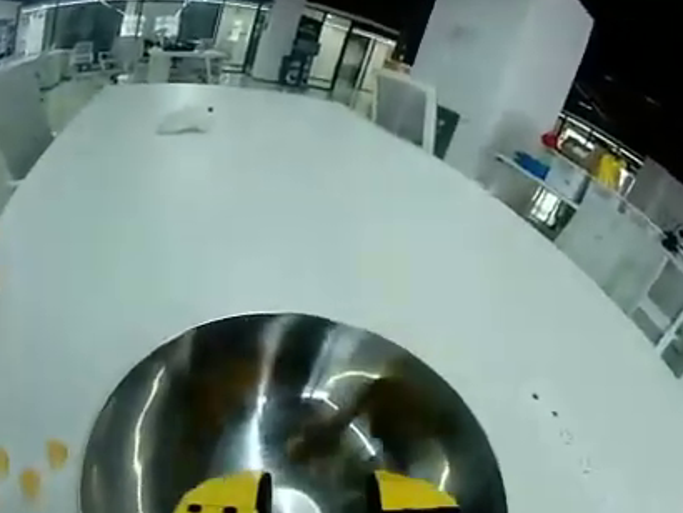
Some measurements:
(1) Estimate the camera's range to the white table at (x=270, y=222). (Unit: cm)
Solution: 46.9
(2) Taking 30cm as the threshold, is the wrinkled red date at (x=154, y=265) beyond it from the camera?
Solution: No wrinkled red date visible
(3) Give the pixel coordinates of a stainless steel bowl.
Solution: (x=170, y=438)
